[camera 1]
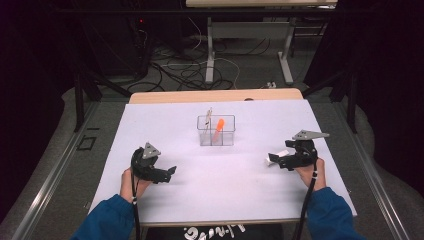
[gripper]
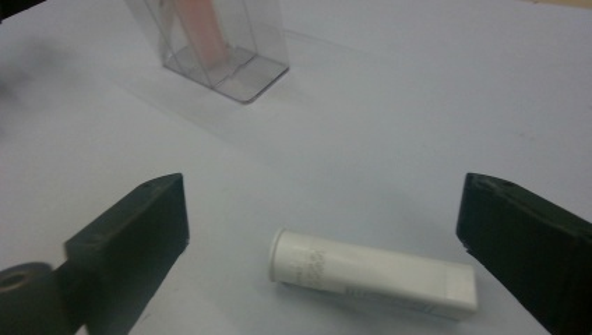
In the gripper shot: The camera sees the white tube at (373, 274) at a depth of thirteen centimetres.
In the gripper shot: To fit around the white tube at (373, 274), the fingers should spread two centimetres.
